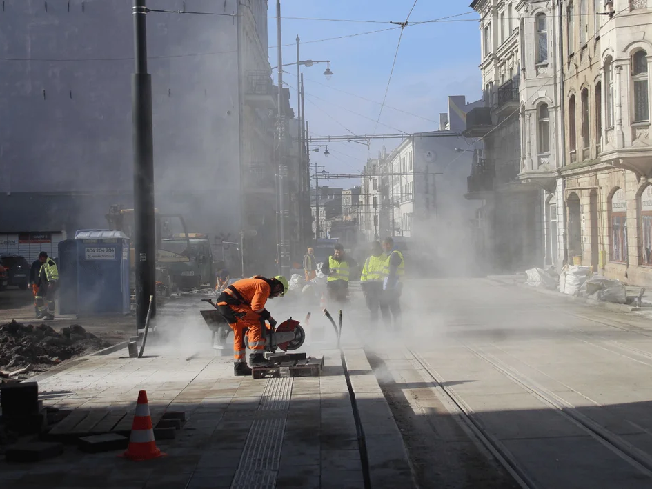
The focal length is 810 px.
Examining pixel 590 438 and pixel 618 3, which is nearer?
pixel 590 438

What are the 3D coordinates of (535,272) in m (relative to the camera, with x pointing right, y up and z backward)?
(7.21, -0.97, -27.57)

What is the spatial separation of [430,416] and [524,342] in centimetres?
570

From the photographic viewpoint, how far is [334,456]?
5.86 meters

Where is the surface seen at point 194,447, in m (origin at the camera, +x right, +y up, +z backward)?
(-1.01, -1.56, -6.28)

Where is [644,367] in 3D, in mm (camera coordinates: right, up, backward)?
(3928, -1526, -9856)

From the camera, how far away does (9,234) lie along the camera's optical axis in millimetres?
35621

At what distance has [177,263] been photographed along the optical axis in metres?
28.0

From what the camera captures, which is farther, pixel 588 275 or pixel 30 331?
pixel 588 275

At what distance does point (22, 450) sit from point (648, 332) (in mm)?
11163

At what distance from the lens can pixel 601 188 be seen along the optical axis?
28.2 meters

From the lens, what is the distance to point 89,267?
20127mm

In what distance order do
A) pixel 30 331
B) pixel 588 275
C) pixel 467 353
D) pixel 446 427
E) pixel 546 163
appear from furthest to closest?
pixel 546 163 > pixel 588 275 > pixel 30 331 > pixel 467 353 > pixel 446 427

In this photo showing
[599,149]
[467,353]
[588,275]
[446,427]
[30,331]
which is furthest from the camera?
[599,149]

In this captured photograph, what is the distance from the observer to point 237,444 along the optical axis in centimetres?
629

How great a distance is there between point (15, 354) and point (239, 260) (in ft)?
72.6

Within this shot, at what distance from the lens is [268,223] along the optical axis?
5098cm

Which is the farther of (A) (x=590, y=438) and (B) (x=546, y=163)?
(B) (x=546, y=163)

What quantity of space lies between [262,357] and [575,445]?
4348 millimetres

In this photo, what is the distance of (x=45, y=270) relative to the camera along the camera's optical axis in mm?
19745

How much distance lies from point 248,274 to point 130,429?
22.3 meters

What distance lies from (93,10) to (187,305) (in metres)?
18.6

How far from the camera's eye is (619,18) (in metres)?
24.4
